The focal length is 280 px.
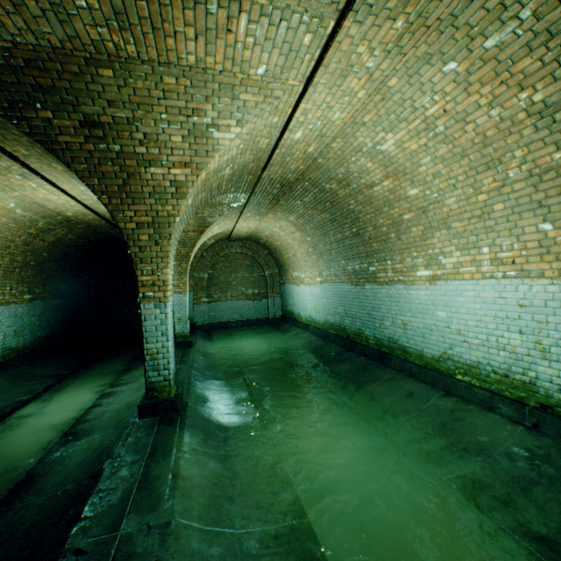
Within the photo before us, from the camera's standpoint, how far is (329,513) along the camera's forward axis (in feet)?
9.87

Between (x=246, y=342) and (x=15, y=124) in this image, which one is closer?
(x=15, y=124)

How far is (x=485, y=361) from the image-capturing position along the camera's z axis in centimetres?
421

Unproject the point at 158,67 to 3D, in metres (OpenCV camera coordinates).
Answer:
(-1.29, -2.25, 2.96)

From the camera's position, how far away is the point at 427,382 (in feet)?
17.1

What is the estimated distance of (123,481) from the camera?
2990 mm

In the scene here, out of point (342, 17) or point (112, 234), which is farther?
point (112, 234)

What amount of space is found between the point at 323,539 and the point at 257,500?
2.44ft

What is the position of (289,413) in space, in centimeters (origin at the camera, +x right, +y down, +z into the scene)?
(18, 253, 534)

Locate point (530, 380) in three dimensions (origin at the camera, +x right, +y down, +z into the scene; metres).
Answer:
(3.24, 1.30, 3.63)

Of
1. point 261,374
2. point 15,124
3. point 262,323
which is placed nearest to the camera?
point 15,124

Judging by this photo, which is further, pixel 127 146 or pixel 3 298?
pixel 3 298

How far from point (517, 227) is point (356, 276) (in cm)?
413

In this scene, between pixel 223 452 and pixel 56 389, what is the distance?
20.8 ft

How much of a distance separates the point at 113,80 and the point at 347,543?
17.3 ft

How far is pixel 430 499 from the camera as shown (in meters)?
3.12

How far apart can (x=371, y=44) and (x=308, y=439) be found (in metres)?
5.10

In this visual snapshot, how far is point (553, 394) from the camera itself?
340 cm

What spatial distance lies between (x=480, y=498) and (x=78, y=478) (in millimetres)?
4580

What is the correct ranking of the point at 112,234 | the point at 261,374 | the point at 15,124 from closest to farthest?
1. the point at 15,124
2. the point at 261,374
3. the point at 112,234

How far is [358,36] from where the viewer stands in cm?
261

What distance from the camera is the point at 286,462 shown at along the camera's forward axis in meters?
3.90

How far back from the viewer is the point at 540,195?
3.28 m
